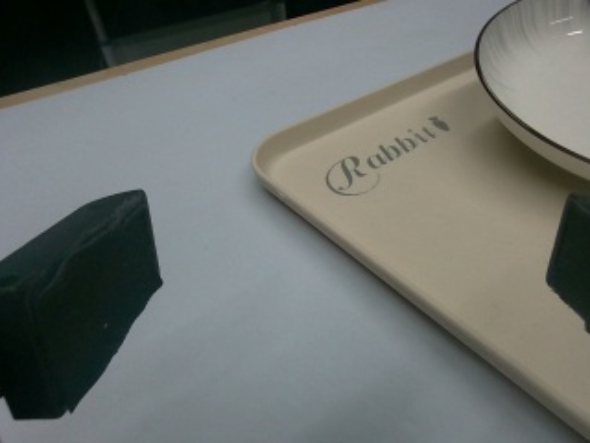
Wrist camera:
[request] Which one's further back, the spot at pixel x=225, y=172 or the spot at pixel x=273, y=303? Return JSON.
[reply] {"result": "spot at pixel x=225, y=172"}
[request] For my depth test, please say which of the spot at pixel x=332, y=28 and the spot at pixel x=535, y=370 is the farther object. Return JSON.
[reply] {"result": "spot at pixel x=332, y=28"}
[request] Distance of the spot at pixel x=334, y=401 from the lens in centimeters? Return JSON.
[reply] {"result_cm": 12.8}
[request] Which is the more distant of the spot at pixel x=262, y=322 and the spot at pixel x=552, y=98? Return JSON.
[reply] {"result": "spot at pixel x=552, y=98"}
